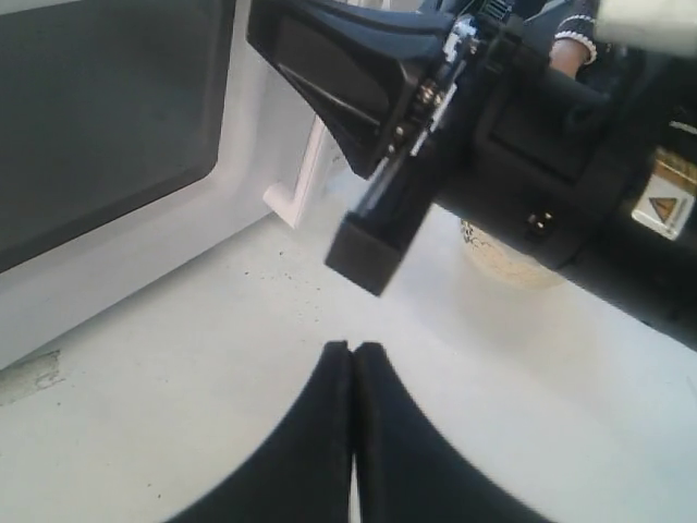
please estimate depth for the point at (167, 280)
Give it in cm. around 35.1 centimetres
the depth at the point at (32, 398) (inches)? around 11.0 inches
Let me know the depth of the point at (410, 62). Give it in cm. around 16.5 centimetres
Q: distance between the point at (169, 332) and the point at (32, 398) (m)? around 0.076 metres
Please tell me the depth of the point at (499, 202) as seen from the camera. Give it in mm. around 181 millimetres
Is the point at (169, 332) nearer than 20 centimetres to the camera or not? no
